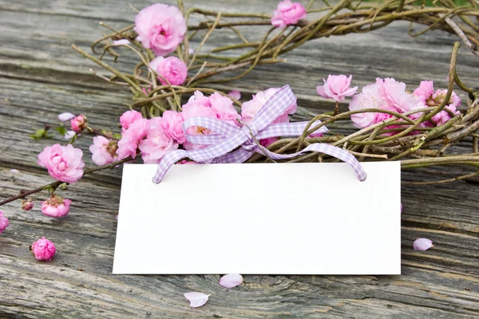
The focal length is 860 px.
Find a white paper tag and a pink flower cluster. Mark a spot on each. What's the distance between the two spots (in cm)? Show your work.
White paper tag: pixel (259, 219), depth: about 42.2 cm
Pink flower cluster: pixel (172, 126), depth: about 43.9 cm
Difference across the image: about 6.5 cm
Depth difference = 43.9 - 42.2 = 1.7 cm
Straight-line distance = sqrt(difference across the image^2 + depth difference^2) = sqrt(6.5^2 + 1.7^2) = 6.7 cm
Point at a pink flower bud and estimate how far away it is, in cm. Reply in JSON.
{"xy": [170, 70], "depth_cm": 51.6}
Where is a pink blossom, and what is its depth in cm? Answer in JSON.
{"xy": [382, 100], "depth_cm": 44.9}
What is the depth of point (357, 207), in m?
0.419
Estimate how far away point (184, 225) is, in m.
0.426
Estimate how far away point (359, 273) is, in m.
0.417
